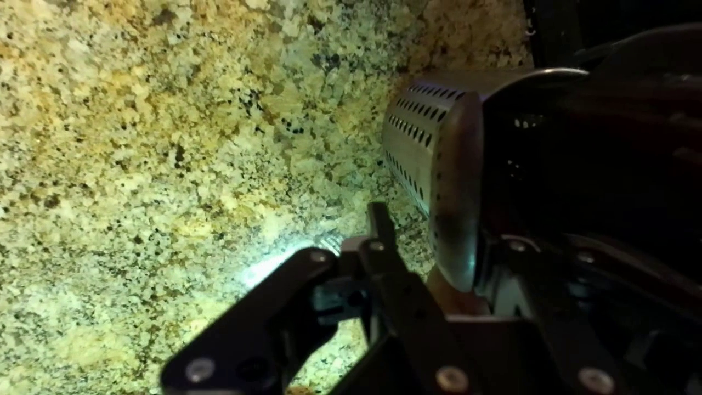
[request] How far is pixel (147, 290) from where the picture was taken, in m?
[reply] 0.406
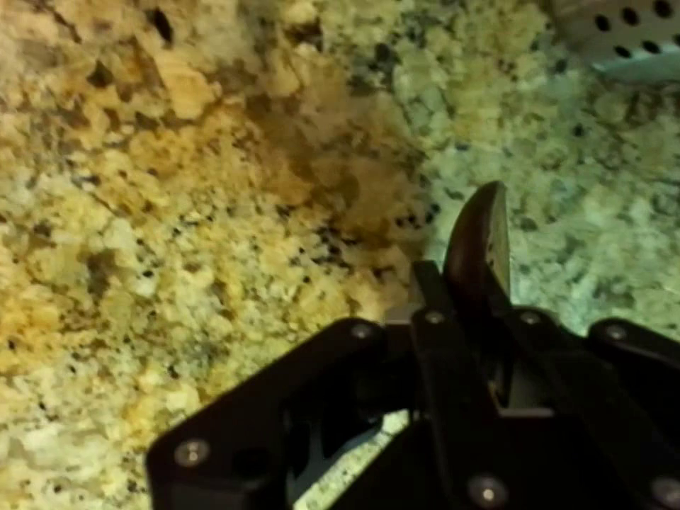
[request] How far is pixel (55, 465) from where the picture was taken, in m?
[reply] 0.226
